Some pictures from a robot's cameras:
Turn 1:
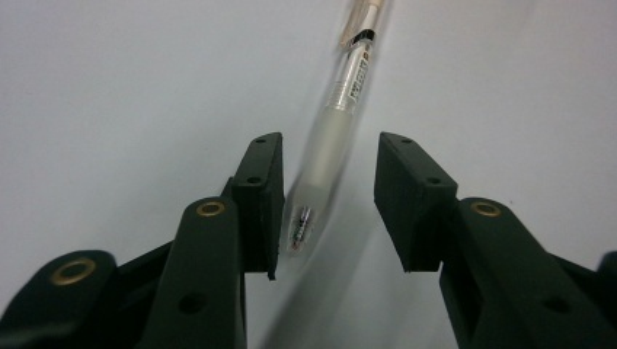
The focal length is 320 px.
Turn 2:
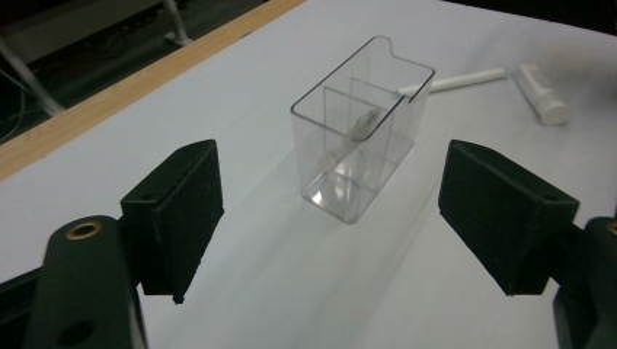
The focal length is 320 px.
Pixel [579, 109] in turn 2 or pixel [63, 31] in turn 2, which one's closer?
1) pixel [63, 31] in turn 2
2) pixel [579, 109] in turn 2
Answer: 2
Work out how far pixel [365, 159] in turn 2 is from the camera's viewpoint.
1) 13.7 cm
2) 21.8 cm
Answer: 2
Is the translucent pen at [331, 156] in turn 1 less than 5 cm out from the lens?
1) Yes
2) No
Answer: 2
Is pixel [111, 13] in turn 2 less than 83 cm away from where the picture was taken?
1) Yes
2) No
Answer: 2
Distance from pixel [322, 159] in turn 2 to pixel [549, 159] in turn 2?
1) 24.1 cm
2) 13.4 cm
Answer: 1
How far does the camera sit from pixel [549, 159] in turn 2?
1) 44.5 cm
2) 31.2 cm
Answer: 2
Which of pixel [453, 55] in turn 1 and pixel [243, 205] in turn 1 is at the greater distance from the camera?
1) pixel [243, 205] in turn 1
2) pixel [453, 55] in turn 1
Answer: 2
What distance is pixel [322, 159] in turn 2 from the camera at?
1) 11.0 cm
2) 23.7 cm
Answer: 2
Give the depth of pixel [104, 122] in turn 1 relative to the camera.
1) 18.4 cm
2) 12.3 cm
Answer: 2
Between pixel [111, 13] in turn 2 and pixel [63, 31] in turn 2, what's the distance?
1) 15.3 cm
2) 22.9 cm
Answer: 2
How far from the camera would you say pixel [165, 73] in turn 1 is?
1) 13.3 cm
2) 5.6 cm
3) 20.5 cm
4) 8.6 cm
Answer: 1
